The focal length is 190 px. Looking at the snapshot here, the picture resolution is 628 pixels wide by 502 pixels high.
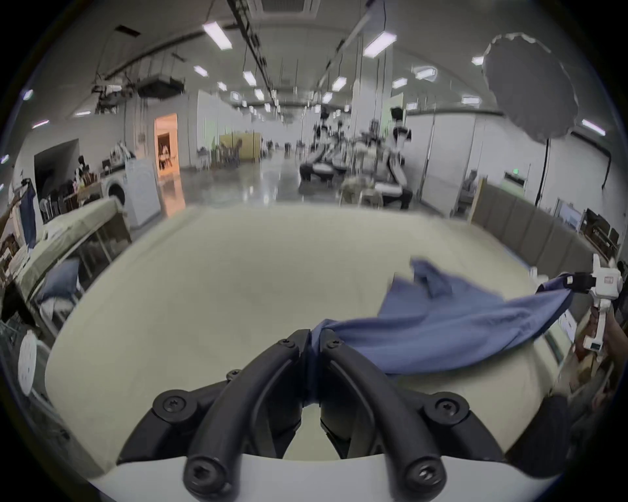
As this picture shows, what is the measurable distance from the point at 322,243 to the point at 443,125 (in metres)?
3.437

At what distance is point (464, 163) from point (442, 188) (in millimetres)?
656

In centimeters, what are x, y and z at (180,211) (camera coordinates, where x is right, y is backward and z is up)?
(-71.9, -81.9, 21.6)

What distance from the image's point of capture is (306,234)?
26.42 inches

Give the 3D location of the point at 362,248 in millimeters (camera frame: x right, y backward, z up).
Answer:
(162, -612, 12)

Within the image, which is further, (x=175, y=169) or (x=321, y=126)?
(x=175, y=169)

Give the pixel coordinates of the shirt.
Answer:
(442, 325)

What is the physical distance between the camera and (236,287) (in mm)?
408

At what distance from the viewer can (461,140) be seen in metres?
1.891

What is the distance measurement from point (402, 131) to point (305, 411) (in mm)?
2779

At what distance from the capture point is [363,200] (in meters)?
1.496

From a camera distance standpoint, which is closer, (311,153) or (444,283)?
(444,283)

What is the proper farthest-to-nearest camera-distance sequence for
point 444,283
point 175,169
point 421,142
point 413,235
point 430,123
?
point 175,169
point 421,142
point 430,123
point 413,235
point 444,283

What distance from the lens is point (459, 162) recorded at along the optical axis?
2.058m

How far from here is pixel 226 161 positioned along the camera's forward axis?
6.120 metres

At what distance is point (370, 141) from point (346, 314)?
2570 millimetres

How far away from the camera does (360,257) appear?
1.851 ft

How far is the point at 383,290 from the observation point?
435 millimetres
